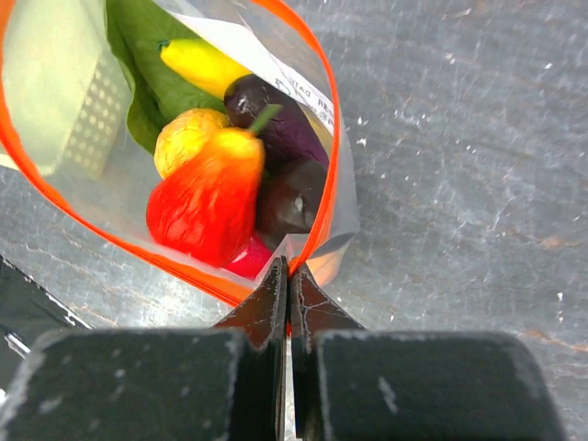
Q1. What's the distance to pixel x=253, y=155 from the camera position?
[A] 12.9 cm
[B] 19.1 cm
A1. B

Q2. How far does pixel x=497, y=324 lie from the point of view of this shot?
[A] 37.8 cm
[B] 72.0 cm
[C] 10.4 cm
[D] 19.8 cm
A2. A

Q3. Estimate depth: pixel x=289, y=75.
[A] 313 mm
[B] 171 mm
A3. B

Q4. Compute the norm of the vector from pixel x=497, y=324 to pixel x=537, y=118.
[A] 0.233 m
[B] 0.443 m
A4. A

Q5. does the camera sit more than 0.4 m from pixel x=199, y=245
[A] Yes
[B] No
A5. B

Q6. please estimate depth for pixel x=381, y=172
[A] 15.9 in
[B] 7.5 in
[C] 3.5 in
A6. A

